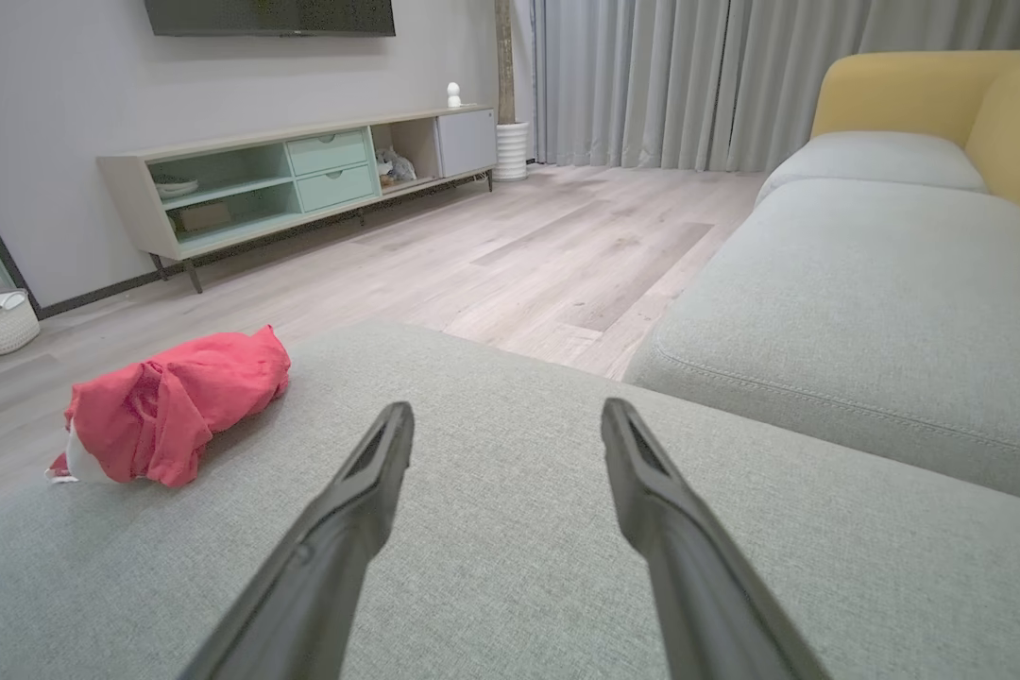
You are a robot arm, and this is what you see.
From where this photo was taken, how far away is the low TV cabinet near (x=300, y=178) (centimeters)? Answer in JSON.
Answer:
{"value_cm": 199.3}
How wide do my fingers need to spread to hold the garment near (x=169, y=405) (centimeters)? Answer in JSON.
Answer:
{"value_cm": 9.0}
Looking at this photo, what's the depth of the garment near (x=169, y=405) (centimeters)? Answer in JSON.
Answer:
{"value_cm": 33.8}
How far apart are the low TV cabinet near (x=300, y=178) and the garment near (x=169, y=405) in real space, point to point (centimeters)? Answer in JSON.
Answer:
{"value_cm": 197.6}
